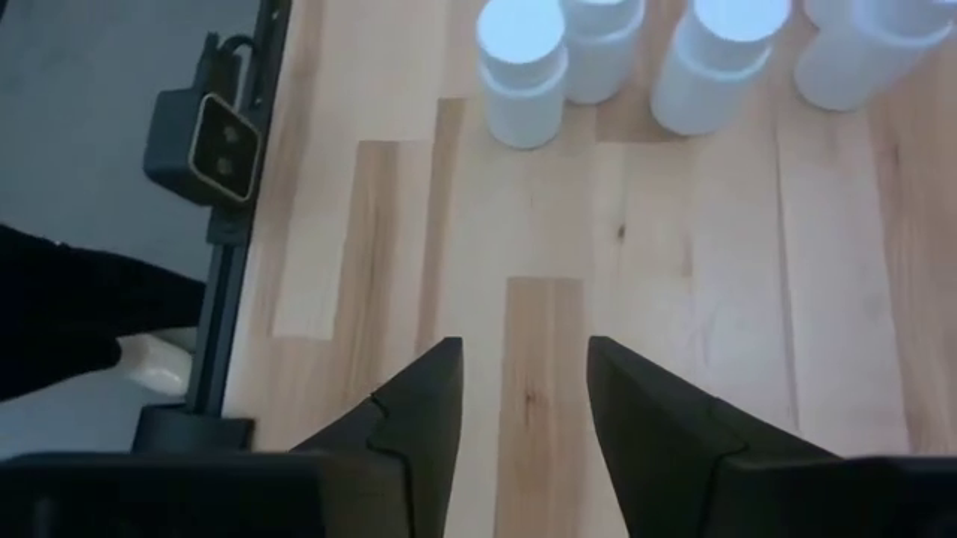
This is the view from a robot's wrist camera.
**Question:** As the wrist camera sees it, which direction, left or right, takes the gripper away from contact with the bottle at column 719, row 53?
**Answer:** Left

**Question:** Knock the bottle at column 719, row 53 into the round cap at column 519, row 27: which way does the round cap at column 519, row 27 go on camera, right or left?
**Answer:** Left

